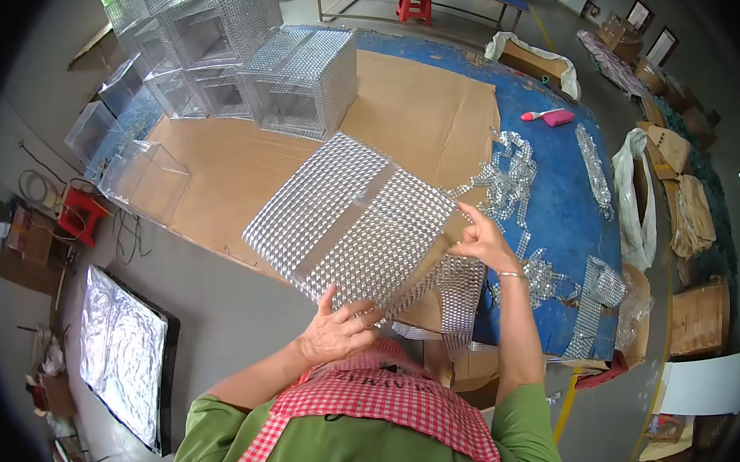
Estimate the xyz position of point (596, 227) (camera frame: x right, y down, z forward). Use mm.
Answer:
(790, -15, 667)

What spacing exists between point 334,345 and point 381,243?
0.534 ft

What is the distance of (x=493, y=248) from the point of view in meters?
0.36

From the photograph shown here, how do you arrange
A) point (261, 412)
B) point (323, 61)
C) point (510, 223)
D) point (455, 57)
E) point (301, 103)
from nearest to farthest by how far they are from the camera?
point (261, 412) < point (323, 61) < point (510, 223) < point (301, 103) < point (455, 57)

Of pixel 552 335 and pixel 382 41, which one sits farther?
pixel 382 41

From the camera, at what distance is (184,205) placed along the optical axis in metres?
0.67

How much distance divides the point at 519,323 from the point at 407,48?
3.642 ft

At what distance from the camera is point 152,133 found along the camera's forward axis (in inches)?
30.41

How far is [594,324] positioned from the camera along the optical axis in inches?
21.67

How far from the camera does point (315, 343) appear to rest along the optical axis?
339mm

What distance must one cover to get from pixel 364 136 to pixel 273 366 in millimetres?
665

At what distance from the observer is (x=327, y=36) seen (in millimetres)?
575

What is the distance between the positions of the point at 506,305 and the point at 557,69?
5.414 feet

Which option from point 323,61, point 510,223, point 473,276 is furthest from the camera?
point 510,223

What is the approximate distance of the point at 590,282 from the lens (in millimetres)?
593

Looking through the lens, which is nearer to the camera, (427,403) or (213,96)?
(427,403)

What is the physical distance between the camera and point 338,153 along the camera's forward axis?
0.44m

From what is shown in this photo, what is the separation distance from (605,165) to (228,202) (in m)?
1.43

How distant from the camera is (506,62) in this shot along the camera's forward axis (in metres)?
1.13

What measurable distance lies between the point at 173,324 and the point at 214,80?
124.9cm

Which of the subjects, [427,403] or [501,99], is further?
[501,99]

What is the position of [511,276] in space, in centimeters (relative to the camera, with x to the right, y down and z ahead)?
(21.6, 6.9, 35.6)

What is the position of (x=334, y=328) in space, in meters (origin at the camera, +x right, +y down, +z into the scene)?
(-0.048, 0.128, 0.327)
